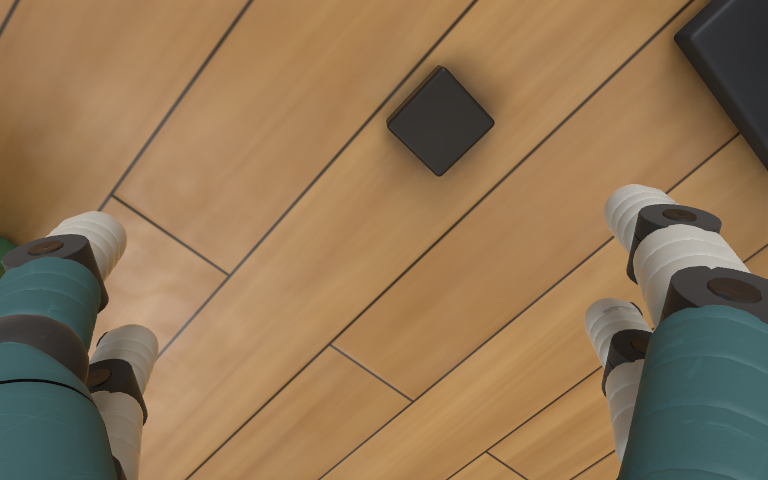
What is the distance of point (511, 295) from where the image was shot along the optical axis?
1.102 ft

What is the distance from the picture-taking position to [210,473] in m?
0.401

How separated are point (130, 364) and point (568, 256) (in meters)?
0.284

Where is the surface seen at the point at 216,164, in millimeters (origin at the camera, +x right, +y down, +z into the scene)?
(-104, -47, 285)

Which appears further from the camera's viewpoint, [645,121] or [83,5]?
[645,121]

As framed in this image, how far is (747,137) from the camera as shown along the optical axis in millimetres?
286

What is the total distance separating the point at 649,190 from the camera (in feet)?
0.393

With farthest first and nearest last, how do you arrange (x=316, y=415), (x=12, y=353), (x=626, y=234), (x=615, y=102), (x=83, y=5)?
1. (x=316, y=415)
2. (x=615, y=102)
3. (x=83, y=5)
4. (x=626, y=234)
5. (x=12, y=353)

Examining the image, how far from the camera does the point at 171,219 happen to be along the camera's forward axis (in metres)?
0.299

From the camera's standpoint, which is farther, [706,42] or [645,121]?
[645,121]

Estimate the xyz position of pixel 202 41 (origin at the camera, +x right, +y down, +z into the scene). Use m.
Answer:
(-0.101, -0.111, 0.255)

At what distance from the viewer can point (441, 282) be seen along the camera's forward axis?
12.94 inches

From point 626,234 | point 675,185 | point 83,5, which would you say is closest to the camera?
point 626,234

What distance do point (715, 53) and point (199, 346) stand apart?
381 mm

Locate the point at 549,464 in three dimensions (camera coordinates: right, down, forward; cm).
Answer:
(15.0, 20.4, 41.6)

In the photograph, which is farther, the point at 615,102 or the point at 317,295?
the point at 317,295

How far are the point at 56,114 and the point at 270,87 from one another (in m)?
0.127

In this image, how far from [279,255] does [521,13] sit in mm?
210

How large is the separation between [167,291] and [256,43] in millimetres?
179

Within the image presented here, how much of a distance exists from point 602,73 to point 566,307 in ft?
0.543

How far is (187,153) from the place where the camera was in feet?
0.923

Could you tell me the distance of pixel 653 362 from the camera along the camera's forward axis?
6.6 centimetres

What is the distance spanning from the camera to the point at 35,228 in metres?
0.298
